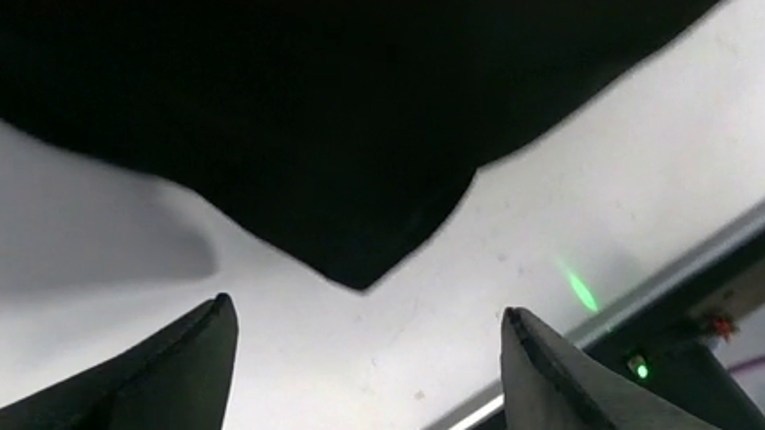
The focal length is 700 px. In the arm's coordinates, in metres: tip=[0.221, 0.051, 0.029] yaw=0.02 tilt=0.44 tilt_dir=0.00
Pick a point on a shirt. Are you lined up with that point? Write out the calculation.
Shirt: pixel (359, 264)
Where the gripper would land: (337, 260)
Error right in the picture ≈ 0.005 m
Error up in the picture ≈ -0.003 m
Picture right, in the arm's axes = (cos(yaw), sin(yaw)) = (cos(0.02), sin(0.02)) = (1.000, 0.020)
Picture up, in the arm's axes = (-sin(yaw), cos(yaw)) = (-0.020, 1.000)
Move = error right * picture right + error up * picture up = 0.005 * (1.000, 0.020) + (-0.003) * (-0.020, 1.000) = (0.005, -0.003) m
New position = tip + move = (0.221, 0.051) + (0.005, -0.003) = (0.226, 0.048) m
Length of the move = sqrt(0.005^2 + (-0.003)^2) = 0.006 m
Lined up (within 0.02 m)? 0.006 < 0.02, so yes
